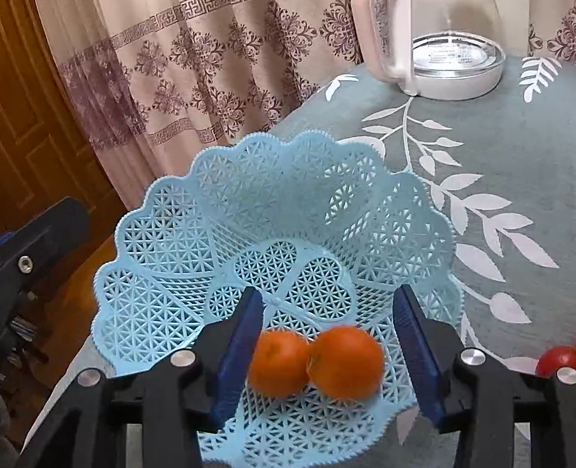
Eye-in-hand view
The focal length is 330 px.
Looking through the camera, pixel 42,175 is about 131.9 centimetres away.
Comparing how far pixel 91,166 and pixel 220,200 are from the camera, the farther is pixel 91,166.
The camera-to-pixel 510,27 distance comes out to 37.3 centimetres.
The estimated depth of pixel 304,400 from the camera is 16.2 centimetres.
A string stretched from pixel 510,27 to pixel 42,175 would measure 185.9 centimetres.
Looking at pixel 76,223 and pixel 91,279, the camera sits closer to pixel 76,223.
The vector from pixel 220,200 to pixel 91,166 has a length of 161.5 centimetres.
